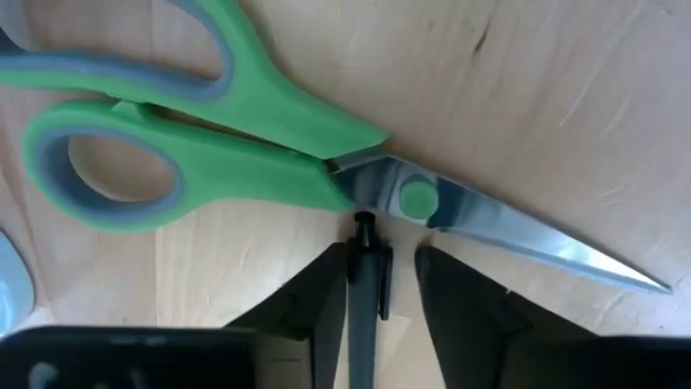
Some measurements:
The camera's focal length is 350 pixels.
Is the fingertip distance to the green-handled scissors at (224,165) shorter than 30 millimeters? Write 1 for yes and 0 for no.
0
